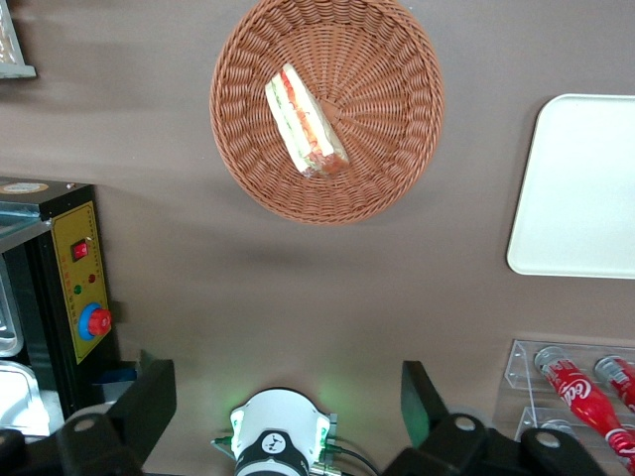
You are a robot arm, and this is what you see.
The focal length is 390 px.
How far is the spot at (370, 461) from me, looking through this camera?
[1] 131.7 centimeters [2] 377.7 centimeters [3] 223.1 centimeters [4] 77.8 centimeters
[4]
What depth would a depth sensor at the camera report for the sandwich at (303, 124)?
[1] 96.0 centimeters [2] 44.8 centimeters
[2]
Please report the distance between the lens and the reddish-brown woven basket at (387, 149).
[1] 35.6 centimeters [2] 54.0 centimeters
[2]
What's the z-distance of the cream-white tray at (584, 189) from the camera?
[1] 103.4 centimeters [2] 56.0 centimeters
[2]
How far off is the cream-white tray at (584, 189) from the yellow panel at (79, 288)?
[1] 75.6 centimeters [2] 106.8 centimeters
[1]
